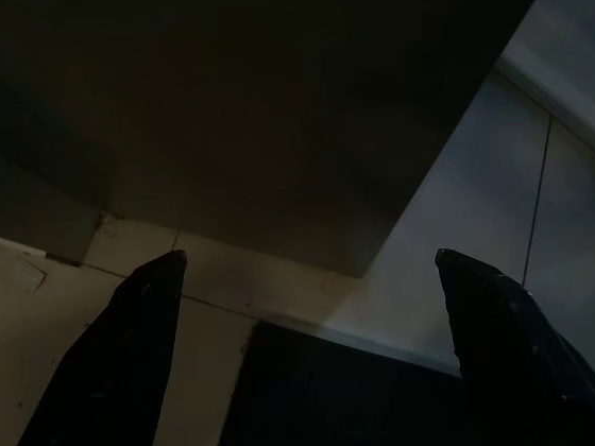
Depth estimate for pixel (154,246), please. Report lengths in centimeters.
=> Pixel (154,246) sits about 81.2 cm away.
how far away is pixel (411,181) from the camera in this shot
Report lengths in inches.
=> Roughly 13.4 in from the viewpoint.
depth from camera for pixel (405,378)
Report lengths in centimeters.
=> Pixel (405,378) sits about 71.2 cm away.
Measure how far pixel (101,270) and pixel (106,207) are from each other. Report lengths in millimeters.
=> Roughly 130 mm.
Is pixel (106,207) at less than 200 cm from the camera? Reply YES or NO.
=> YES
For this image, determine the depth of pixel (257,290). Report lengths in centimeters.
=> It's 77.7 cm away.
